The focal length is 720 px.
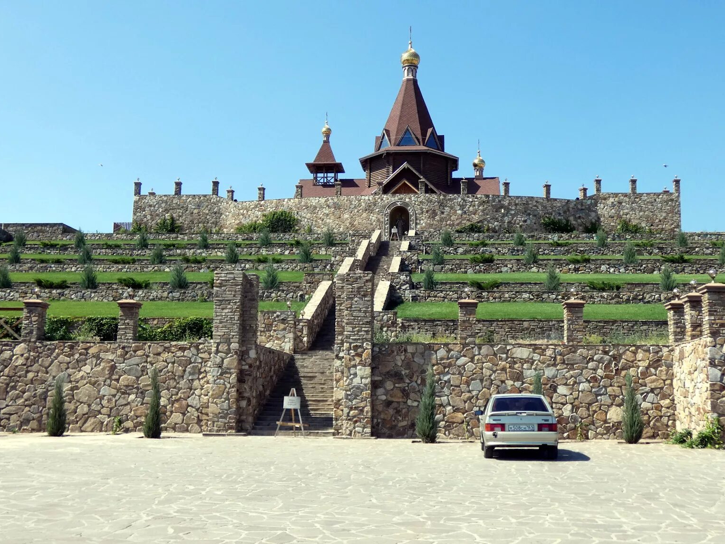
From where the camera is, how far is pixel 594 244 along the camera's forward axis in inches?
1715

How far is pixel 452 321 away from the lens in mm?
25175

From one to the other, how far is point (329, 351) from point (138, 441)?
26.4 ft

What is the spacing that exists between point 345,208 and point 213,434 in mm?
39357

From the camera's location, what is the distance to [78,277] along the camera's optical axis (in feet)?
120

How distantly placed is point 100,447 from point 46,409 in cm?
460

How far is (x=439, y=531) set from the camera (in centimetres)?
705

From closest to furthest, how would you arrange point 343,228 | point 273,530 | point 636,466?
1. point 273,530
2. point 636,466
3. point 343,228

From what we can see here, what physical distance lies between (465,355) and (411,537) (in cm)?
1115

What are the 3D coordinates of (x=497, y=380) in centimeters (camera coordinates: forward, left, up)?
(1768, -329, -265)

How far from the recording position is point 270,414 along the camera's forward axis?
61.2 ft

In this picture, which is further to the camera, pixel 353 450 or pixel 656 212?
pixel 656 212

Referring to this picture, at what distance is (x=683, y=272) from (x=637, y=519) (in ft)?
103

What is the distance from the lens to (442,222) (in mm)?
53718

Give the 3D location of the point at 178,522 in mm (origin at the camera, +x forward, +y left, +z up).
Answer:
(7309, 1876, -2557)

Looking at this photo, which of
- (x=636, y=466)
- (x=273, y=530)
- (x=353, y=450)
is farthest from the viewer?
(x=353, y=450)

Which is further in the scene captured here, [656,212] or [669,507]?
[656,212]

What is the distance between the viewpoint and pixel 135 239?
49.6m

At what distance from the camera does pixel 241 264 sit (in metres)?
38.9

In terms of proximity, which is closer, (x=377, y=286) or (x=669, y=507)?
(x=669, y=507)

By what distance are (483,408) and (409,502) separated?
9044mm

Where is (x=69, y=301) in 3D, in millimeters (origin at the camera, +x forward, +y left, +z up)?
(31502, 12916, -1288)

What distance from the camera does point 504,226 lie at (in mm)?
54139
